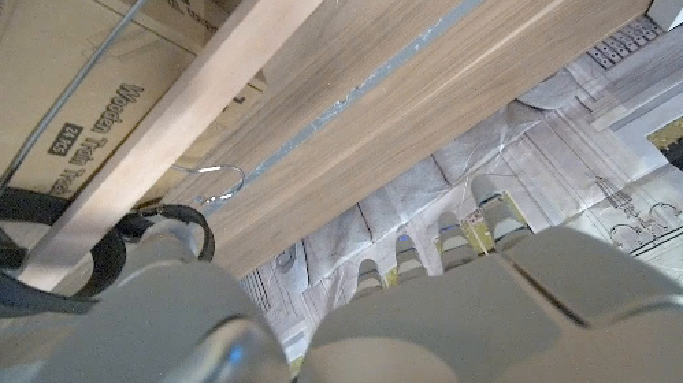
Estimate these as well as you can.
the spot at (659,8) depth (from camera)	418 millimetres
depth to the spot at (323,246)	687 millimetres
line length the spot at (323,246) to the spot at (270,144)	338 millimetres
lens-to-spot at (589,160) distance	419 millimetres
